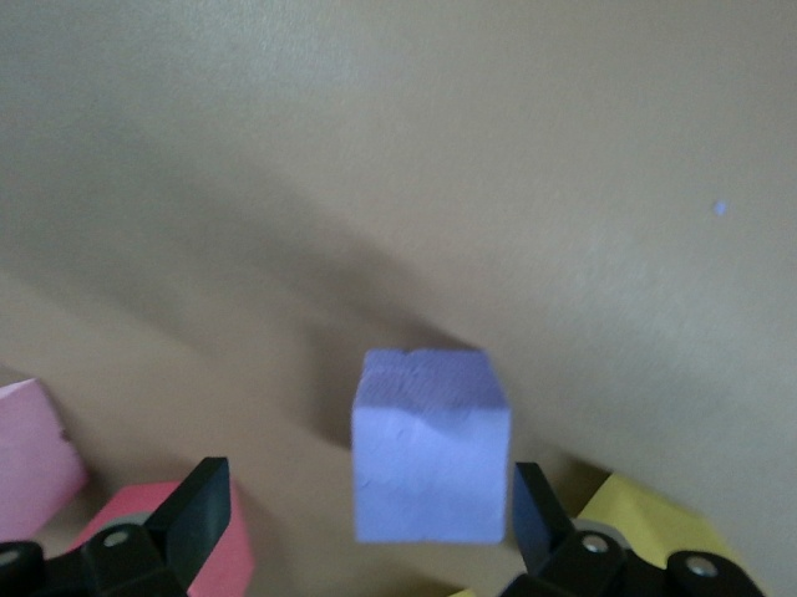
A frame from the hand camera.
### To keep the purple block at <430, 417> from colliding with the pink block at <42, 473>, which sideways direction in the image should it not be moved, left or right?
Left.

### If the left half of the photo were blacked out, could you still see the pink block at <42, 473>?
No.

